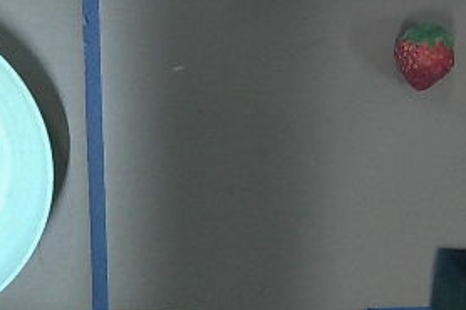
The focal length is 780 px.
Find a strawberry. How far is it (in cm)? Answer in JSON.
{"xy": [423, 52], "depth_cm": 43.1}
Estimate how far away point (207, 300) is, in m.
0.494
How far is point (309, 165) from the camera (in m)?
0.474
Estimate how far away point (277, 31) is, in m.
0.456
